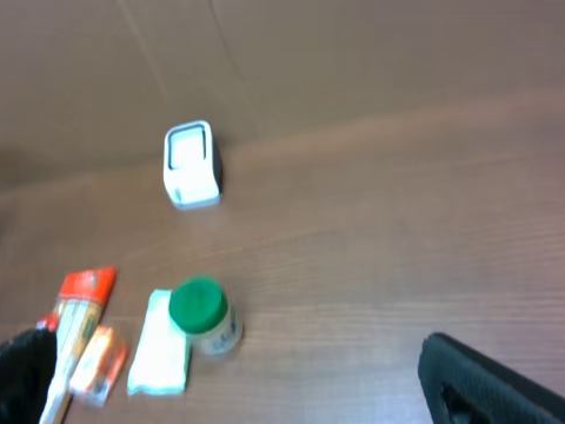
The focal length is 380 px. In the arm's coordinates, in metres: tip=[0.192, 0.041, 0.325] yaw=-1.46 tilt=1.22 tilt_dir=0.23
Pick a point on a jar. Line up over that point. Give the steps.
Jar: pixel (201, 312)
Where the gripper would land: below the image
Gap right in the image ~ -0.126 m
Gap up in the image ~ 0.169 m
Image right, in the arm's axes = (cos(yaw), sin(yaw)) = (cos(-1.46), sin(-1.46)) = (0.111, -0.994)
Image up, in the arm's axes = (-sin(yaw), cos(yaw)) = (0.994, 0.111)
Move = gap right * image right + gap up * image up = -0.126 * (0.111, -0.994) + 0.169 * (0.994, 0.111) = (0.154, 0.144) m
Target = tip + move = (0.192, 0.041) + (0.154, 0.144) = (0.346, 0.185) m
Length of the move = sqrt(0.154**2 + 0.144**2) = 0.211 m
Already lined up (within 0.02 m)? 0.211 >= 0.02, so no
